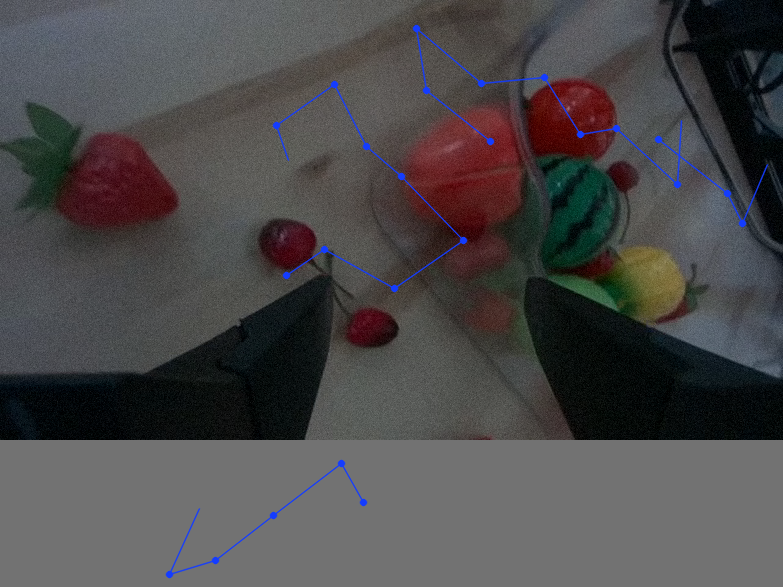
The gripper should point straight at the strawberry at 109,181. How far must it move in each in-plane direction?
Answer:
left: 9.7 cm, up: 2.7 cm
